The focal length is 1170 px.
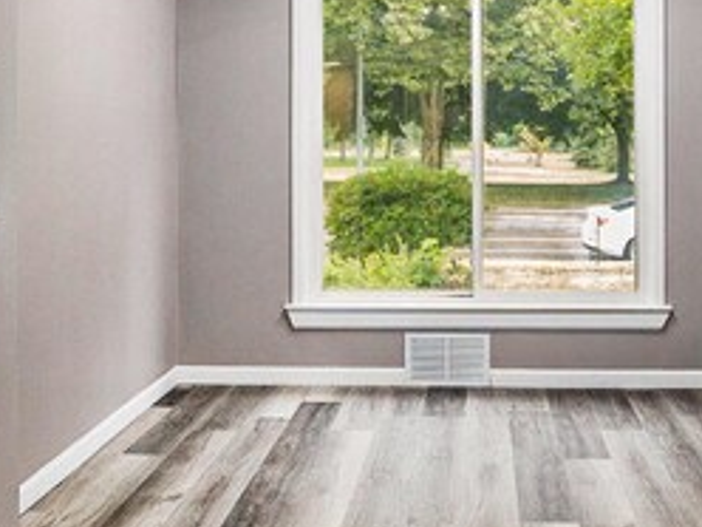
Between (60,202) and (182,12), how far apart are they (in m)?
1.69

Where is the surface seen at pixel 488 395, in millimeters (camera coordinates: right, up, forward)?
(624, -587, 5344)

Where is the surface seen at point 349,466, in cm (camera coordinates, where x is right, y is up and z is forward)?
(0, -71, 429)

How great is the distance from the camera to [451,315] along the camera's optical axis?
5499 mm

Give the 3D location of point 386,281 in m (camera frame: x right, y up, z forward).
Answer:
(0.17, -0.08, 5.66)

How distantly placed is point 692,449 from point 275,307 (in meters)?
2.07

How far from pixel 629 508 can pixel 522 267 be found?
198 centimetres

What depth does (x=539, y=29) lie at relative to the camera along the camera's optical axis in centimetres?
544

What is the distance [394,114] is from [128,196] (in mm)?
1388

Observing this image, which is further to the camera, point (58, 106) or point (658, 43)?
point (658, 43)

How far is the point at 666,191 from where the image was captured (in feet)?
17.5

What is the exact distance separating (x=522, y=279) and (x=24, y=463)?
2.57 meters

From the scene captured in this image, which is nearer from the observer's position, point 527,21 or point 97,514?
point 97,514

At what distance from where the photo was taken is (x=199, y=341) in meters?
5.64

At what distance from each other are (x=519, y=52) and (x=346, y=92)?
0.84 m

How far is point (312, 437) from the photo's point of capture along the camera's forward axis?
4.67m

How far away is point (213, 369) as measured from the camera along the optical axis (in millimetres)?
5635

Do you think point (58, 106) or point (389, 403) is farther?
point (389, 403)

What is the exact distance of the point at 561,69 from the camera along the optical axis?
5.46 meters

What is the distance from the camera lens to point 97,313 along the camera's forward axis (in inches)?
179

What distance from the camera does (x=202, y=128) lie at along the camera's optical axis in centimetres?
554
